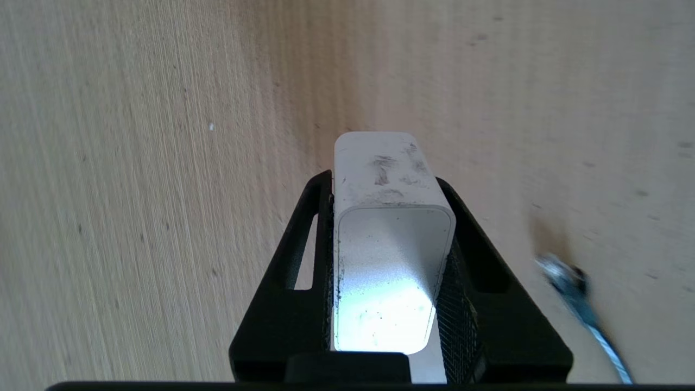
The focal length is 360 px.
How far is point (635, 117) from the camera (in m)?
0.17
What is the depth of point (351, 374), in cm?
6.0
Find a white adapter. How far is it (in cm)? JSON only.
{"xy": [388, 216], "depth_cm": 9.0}
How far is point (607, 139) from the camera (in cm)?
17.3
